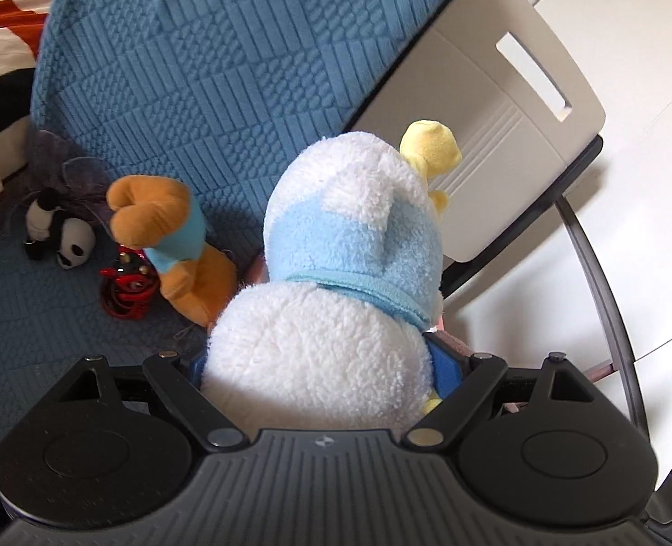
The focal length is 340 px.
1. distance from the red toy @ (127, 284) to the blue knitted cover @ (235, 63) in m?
0.265 m.
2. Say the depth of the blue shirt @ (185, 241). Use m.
0.305 m.
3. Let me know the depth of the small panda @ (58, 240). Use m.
0.308 m.
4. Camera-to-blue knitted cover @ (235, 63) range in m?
0.241 m.
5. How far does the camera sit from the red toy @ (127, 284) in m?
0.334 m.
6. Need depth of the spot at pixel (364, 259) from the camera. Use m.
0.112 m.
